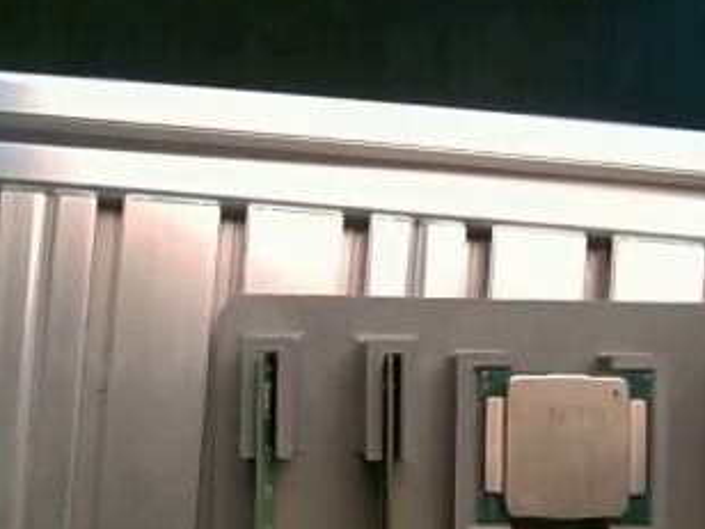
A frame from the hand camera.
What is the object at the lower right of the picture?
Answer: A computer processor.
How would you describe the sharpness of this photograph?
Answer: The photograph is somewhat soft and lacks fine detail.
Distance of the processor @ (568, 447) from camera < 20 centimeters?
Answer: no
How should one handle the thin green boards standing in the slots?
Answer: Gently, by their edges.
